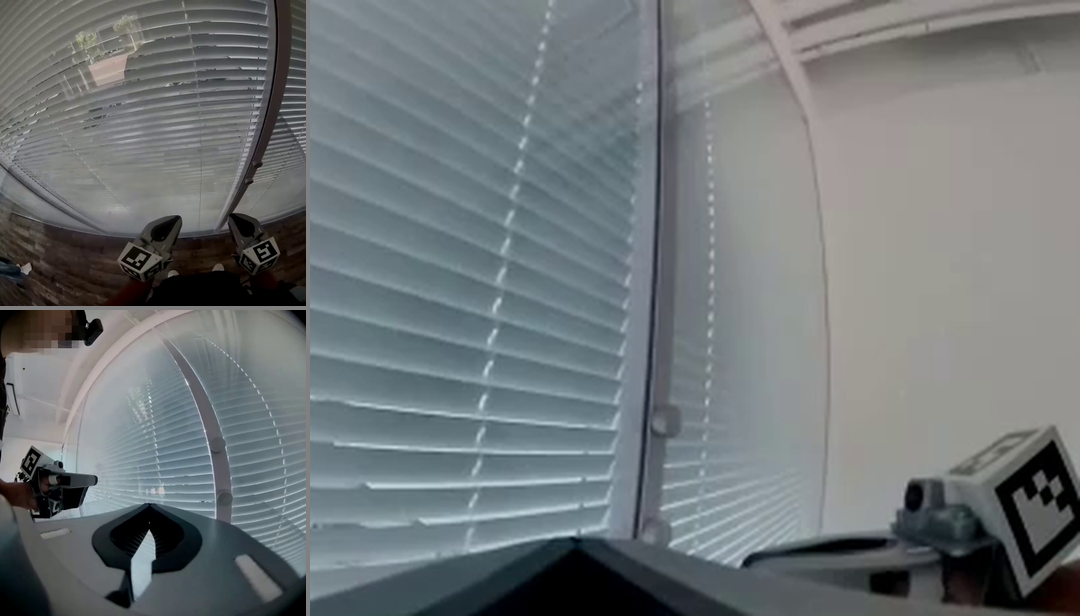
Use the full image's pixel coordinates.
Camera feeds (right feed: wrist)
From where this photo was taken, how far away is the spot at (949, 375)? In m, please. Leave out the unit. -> 1.500
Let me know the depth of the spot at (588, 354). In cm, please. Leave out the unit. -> 34.3
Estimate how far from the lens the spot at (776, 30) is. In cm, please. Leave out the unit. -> 160.2
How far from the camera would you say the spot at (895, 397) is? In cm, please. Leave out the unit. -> 152.1
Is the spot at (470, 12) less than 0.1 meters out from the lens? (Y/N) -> N
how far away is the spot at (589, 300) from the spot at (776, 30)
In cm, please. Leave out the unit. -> 177.9
